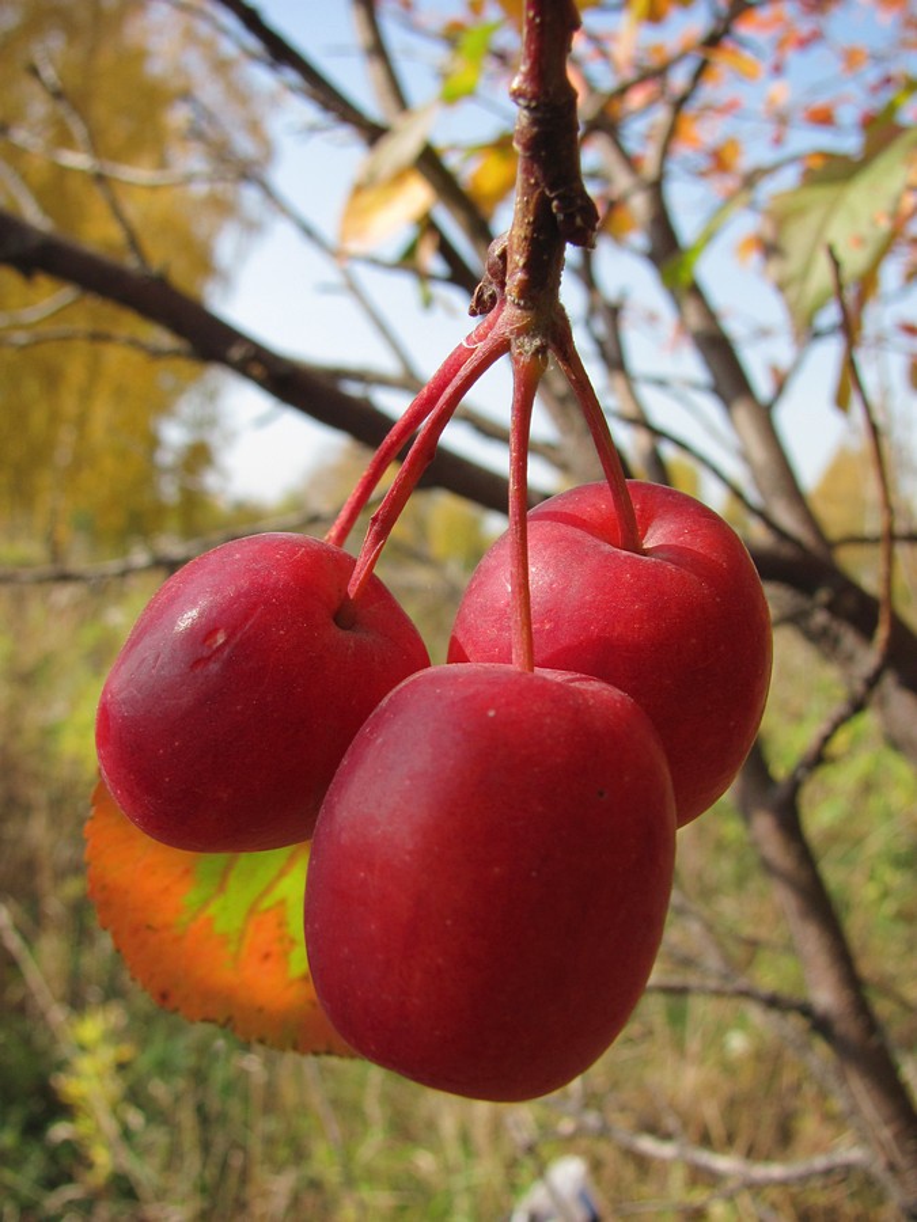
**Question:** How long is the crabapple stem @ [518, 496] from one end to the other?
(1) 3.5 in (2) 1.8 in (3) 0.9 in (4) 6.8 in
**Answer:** (3) 0.9 in

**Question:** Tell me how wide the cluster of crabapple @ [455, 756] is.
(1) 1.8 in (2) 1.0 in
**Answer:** (1) 1.8 in

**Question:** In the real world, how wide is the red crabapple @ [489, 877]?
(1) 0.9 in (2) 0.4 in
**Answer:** (1) 0.9 in

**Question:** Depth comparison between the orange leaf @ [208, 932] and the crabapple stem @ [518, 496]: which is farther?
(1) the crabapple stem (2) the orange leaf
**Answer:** (2) the orange leaf

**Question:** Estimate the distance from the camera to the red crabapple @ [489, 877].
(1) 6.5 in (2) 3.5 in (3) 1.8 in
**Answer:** (2) 3.5 in

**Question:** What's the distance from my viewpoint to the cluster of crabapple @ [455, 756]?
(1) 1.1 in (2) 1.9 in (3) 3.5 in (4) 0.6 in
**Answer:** (3) 3.5 in

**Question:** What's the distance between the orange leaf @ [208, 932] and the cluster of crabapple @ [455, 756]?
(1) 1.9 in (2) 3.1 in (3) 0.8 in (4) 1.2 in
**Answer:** (1) 1.9 in

